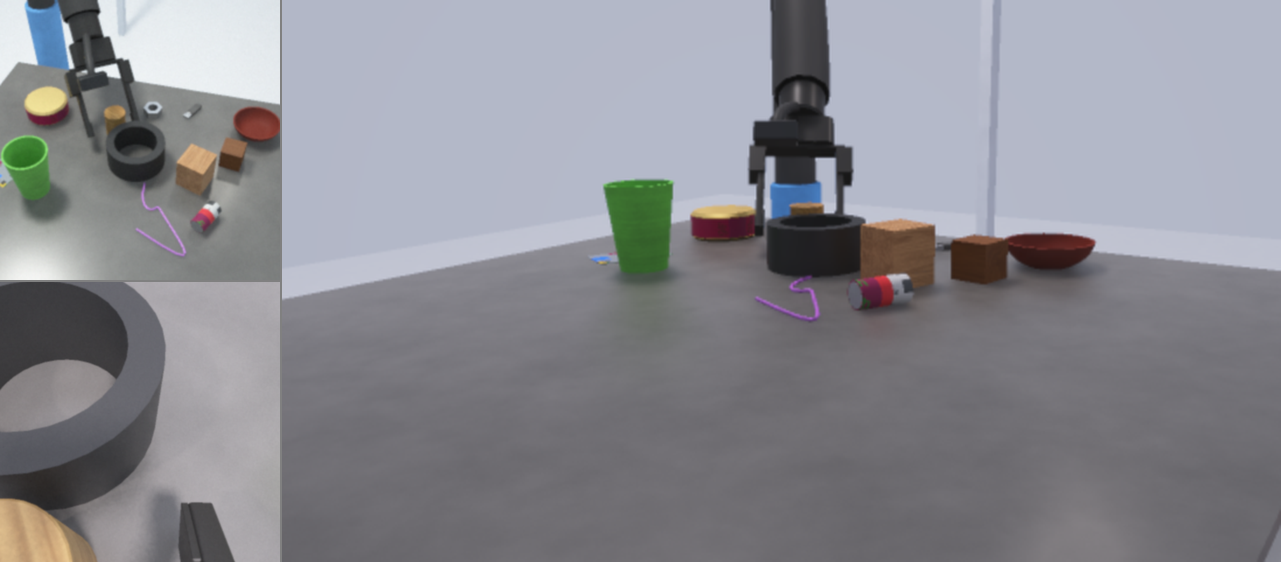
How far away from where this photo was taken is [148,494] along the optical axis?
0.399 feet

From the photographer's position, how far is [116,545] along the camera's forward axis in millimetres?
110

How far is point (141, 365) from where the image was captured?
0.10 meters

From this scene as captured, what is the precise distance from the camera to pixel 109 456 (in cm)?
9.1

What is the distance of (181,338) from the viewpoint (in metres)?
0.17

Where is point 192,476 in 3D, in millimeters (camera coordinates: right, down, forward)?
(26, 27, 127)

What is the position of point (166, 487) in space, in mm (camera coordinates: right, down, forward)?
(13, 32, 124)

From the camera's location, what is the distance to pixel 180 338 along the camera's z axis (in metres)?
0.17

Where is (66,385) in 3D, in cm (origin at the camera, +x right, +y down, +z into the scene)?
(-4.2, -2.0, 15.3)

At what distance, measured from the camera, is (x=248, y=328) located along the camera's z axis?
18.1 cm

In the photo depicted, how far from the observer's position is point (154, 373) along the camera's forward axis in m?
0.10

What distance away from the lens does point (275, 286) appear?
0.673 ft
